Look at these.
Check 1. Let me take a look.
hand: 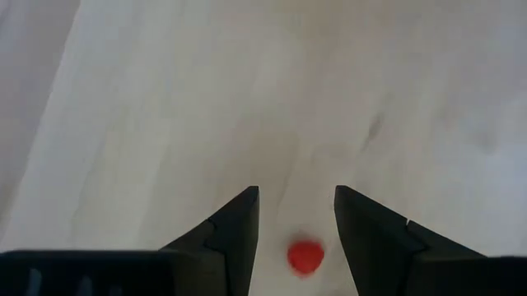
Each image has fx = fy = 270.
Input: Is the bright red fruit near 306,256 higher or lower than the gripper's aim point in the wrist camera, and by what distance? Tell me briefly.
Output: A correction of 9.2 centimeters down.
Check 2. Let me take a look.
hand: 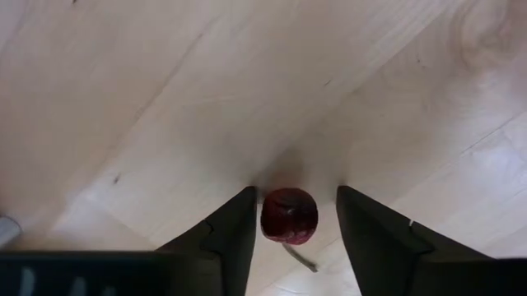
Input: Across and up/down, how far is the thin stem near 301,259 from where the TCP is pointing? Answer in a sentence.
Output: The offset is 0.6 centimeters to the right and 3.5 centimeters down.
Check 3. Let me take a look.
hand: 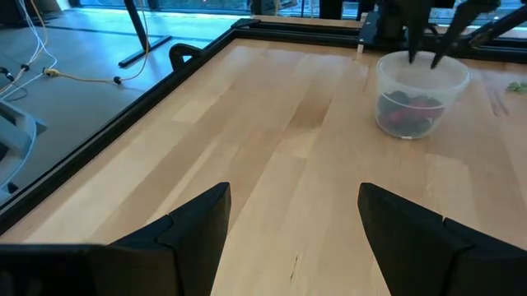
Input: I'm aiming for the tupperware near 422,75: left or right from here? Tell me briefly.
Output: Right!
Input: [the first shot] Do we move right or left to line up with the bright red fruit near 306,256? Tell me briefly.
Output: Right, as far as I can tell.
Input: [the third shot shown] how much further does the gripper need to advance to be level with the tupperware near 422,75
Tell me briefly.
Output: 28.1 centimeters from the fingertips.
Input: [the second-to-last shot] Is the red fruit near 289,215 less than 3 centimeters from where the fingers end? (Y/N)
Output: Y.
